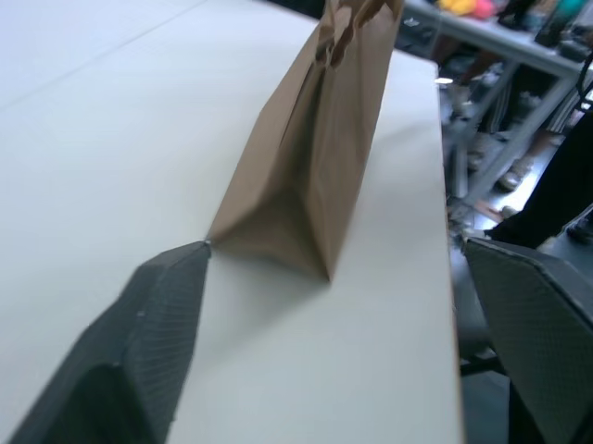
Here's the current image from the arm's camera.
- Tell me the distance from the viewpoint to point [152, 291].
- Roughly 6.6 centimeters.
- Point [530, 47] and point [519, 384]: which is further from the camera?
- point [530, 47]
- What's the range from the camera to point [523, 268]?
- 7.5 centimeters, roughly.
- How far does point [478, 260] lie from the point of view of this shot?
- 9.3 centimeters or so.
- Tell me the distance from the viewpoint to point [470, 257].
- Point [470, 257] sits about 9.8 centimeters away.
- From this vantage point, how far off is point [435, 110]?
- I'd estimate 52.5 centimeters.
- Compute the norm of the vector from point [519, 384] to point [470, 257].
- It comes to 3.3 centimeters.
